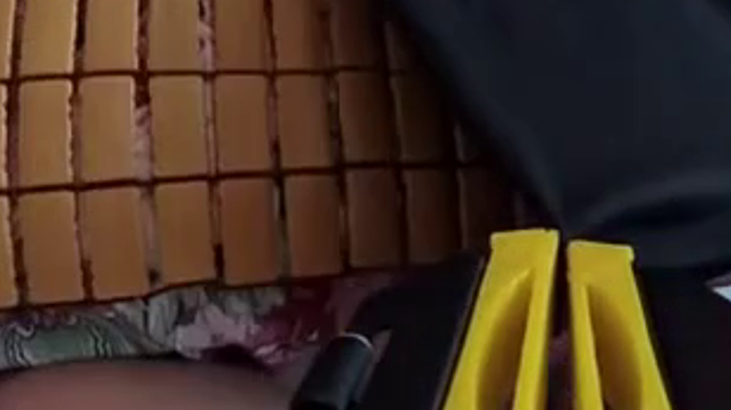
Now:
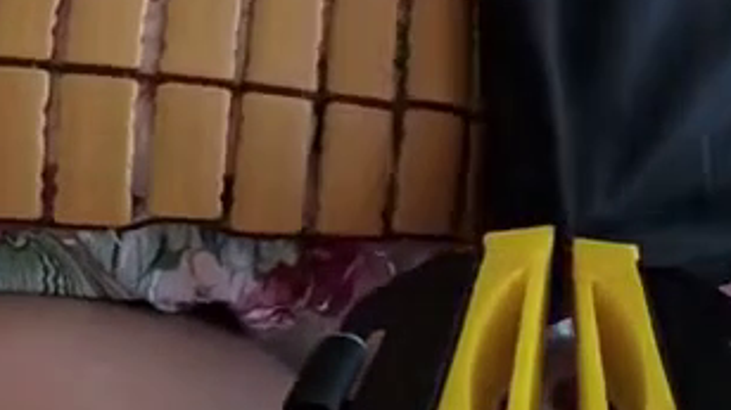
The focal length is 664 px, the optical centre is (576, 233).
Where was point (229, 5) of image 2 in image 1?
[198, 118]
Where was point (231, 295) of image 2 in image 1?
[240, 337]
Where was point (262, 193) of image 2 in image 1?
[247, 253]
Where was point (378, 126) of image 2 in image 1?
[328, 187]
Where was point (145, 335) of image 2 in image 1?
[180, 376]
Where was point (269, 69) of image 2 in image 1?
[236, 160]
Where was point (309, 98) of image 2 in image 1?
[271, 175]
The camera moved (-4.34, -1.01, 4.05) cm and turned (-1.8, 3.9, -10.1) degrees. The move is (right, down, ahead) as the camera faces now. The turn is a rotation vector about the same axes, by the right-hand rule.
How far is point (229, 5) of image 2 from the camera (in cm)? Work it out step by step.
Same point in image 1: (198, 118)
Lens distortion: too large to triangulate
Depth by eye ≈ 15.4 cm
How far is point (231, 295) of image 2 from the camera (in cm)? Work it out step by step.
Same point in image 1: (240, 337)
Lens distortion: too large to triangulate
Depth by eye ≈ 18.1 cm
